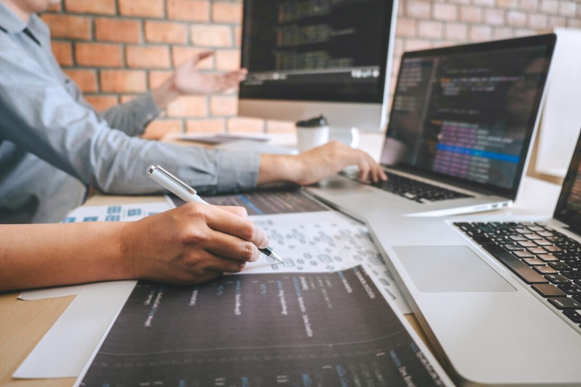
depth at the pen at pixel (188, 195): 43.8 cm
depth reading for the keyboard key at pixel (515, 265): 39.9 cm
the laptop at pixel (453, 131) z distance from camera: 69.8 cm
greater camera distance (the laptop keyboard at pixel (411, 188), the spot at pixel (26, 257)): The laptop keyboard at pixel (411, 188)
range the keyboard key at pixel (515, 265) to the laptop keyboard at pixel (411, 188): 26.6 cm
